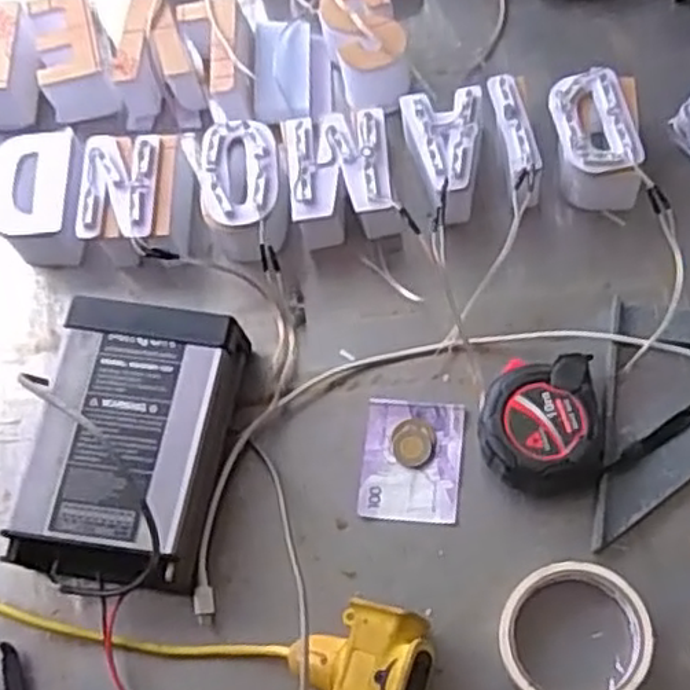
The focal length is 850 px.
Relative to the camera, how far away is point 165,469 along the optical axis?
1.775 ft

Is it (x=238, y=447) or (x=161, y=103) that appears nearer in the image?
(x=238, y=447)

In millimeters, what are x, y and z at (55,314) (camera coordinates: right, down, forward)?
(-211, -20, 667)

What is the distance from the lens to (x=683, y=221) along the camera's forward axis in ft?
2.030

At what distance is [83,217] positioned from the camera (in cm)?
63.3

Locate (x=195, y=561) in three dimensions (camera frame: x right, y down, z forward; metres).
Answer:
(-0.096, 0.142, 0.558)

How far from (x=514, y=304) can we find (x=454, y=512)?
167 mm

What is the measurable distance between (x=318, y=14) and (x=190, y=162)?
0.154m

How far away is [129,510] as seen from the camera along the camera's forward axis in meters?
0.527

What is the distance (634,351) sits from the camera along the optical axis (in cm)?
57.0

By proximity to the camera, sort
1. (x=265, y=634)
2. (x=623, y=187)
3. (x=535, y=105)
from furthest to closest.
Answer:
(x=535, y=105), (x=623, y=187), (x=265, y=634)

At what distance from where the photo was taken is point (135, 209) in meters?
0.633

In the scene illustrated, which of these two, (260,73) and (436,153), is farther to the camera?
(260,73)

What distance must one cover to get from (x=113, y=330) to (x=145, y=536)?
0.470 feet

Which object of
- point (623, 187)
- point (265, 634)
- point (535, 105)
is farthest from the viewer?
point (535, 105)

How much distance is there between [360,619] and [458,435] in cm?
14.9

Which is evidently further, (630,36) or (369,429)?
(630,36)

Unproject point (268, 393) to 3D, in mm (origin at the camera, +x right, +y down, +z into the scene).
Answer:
(-51, 35, 600)

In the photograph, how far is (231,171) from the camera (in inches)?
25.80

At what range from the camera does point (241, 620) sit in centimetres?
54.8

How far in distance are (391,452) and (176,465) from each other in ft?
0.459

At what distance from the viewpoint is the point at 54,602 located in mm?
556

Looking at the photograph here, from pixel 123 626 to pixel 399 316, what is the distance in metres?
0.277
